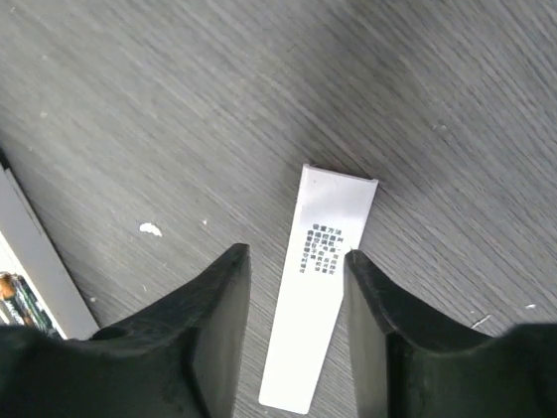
Prompt: Which object lies further away from the lens, the spot at 482,293 or the spot at 401,82?
Response: spot at 482,293

Prompt: Estimate the depth separation of the spot at 81,248 relative to the battery cover located at 328,223. Give it in metres. Roughly is fine. Number only.
Response: 0.04

Prompt: Who's farther from the camera here, the spot at 339,19 or the spot at 457,247?
Response: spot at 457,247

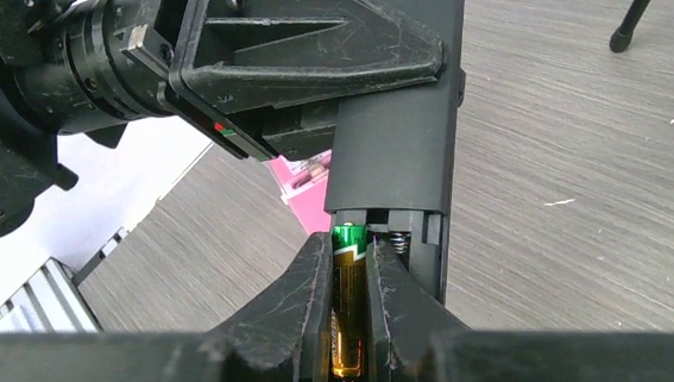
Prompt: Which object lies further away from the lens, the orange-yellow battery located at 348,305 or the spot at 405,105?
Response: spot at 405,105

Prompt: Estimate the depth separation of the spot at 474,23 relative to the spot at 441,135. Give it in metres. Roughly is fine. Number only.
Response: 0.46

Prompt: Who's farther from the camera here, the remote located at 407,85 or the spot at 661,189?
Response: spot at 661,189

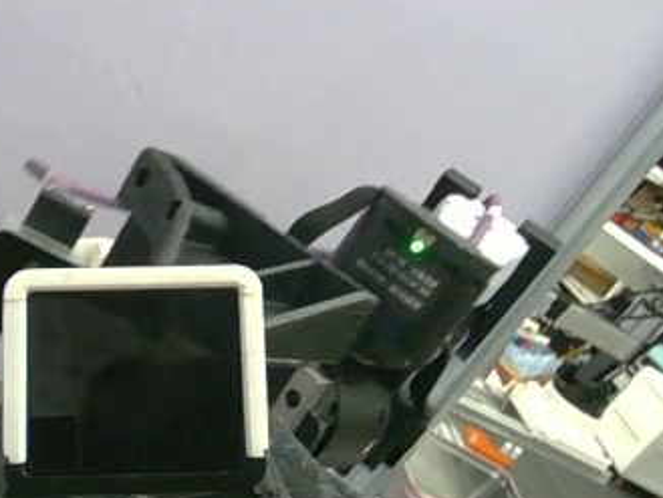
Prompt: Which object lies further away from the lens, the spot at 599,337 or the spot at 39,49?
Response: spot at 599,337

Prompt: Estimate the depth separation of the spot at 547,359 relative to the spot at 162,198. Give it in metres. Roughly is fine. Number only.
Response: 1.29

Prompt: Who's farther from the camera here, the spot at 551,380 or the spot at 373,456?
Response: spot at 551,380

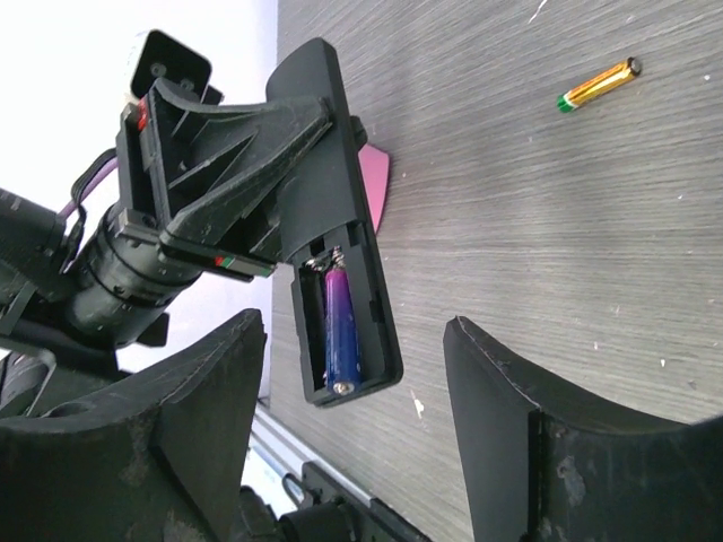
Prompt: Which object lies further away from the lens, the spot at 581,402 or the remote located at 333,215?
Response: remote located at 333,215

Prompt: Estimate the depth separation of the battery located at 339,326 relative to the spot at 534,393. Give it in metres. Roughly is fine. Number only.
Response: 0.07

Prompt: Who's farther from the camera here, the spot at 392,330 or the spot at 581,136?
Response: spot at 581,136

